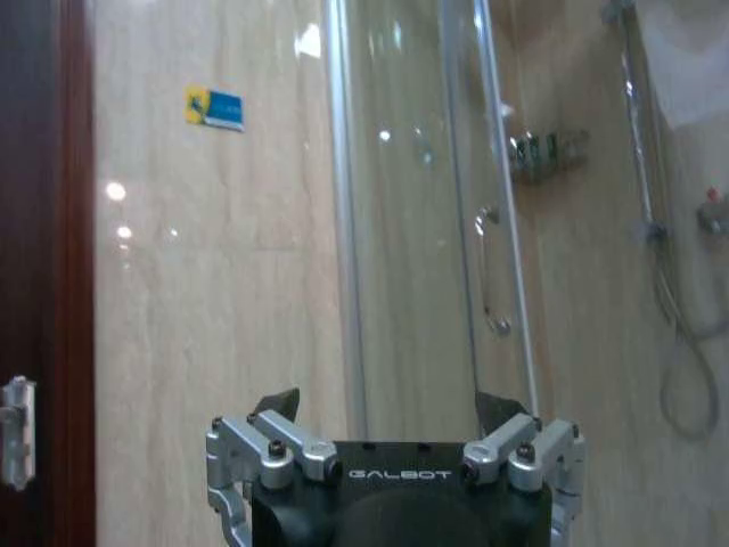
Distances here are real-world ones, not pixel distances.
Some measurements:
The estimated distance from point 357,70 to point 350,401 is 64 cm.
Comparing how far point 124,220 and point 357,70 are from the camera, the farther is point 357,70.
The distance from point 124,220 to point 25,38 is 34 cm.
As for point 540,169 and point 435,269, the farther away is point 540,169.
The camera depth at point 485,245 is 61 cm.
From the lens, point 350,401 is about 90 cm away.
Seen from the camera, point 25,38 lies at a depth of 74 cm.
